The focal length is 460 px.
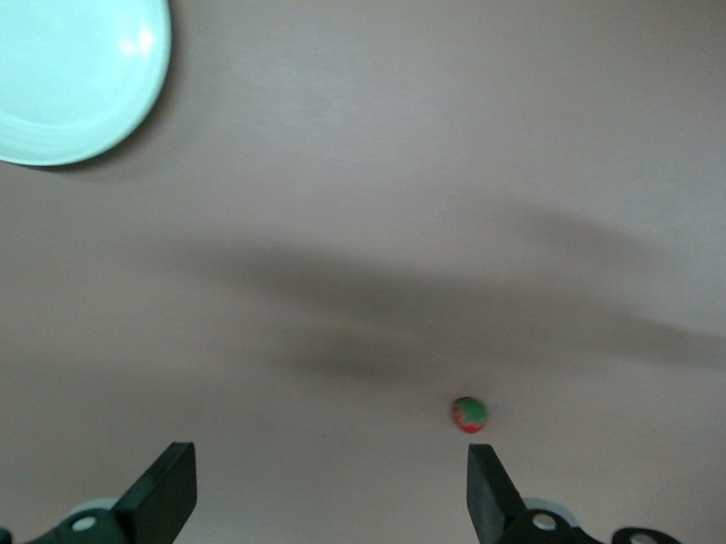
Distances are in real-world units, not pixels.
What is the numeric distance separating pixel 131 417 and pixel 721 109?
1.916ft

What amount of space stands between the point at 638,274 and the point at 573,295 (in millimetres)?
64

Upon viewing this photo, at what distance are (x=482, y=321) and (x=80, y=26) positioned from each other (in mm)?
397

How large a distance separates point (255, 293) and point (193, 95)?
0.542 feet

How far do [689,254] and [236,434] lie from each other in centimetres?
44.9

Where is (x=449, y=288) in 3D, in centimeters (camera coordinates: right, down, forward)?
(7.6, 1.5, 40.8)

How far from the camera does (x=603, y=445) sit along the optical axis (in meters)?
0.45

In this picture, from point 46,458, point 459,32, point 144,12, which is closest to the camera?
point 144,12

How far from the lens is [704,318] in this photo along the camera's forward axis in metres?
0.43

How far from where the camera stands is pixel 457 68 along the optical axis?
0.37 m

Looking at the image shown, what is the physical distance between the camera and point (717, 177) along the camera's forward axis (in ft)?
1.34

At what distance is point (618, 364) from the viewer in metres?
0.44

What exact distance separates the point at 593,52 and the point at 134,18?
35.9 centimetres

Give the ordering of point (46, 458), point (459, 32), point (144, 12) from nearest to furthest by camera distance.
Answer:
point (144, 12)
point (459, 32)
point (46, 458)

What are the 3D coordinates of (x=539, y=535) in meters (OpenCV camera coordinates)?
(0.038, 0.057, 0.098)

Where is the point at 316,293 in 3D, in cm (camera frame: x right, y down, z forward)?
(-4.1, 1.9, 39.9)

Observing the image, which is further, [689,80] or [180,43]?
[689,80]

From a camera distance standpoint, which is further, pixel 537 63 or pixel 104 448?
pixel 104 448

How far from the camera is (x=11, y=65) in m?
0.34

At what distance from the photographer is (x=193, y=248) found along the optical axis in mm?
383

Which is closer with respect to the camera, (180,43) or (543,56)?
(180,43)

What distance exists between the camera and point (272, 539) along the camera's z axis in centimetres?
44.5

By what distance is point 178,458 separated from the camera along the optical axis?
13.6 cm
